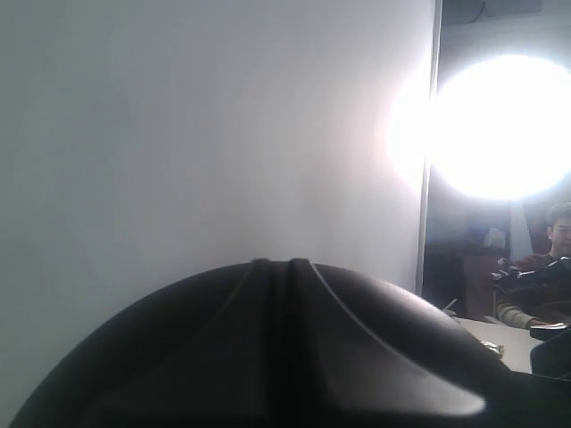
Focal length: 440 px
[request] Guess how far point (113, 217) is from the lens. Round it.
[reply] ~0.48 metres
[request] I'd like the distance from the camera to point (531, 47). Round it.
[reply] ~2.79 metres
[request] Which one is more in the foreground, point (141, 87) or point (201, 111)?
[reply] point (141, 87)
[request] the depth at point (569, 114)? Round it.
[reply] ~2.07 metres
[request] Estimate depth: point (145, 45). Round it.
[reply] ~0.51 metres
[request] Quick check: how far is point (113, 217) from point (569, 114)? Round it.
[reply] ~2.23 metres
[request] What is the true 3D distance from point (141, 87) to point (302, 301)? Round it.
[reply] ~0.47 metres
